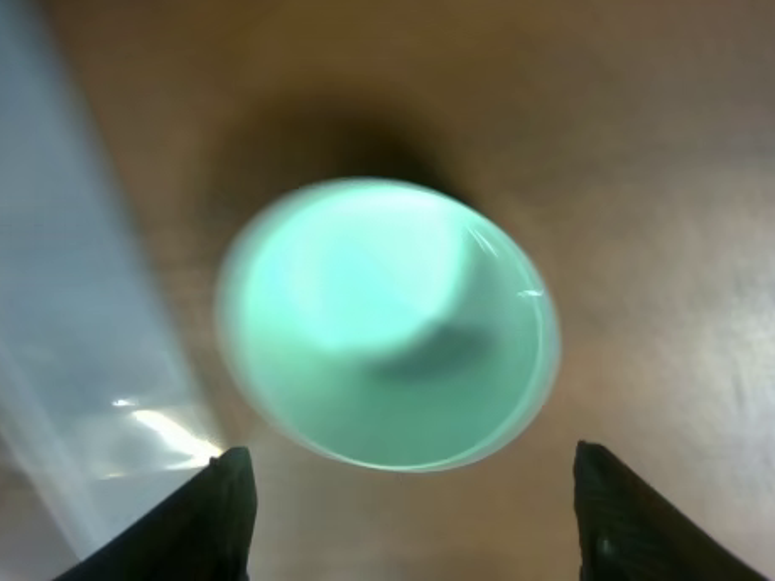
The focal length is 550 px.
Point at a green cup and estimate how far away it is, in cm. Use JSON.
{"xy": [390, 338], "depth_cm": 25.2}
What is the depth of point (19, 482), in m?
0.335
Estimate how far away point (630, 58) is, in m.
0.193
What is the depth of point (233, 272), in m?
0.253
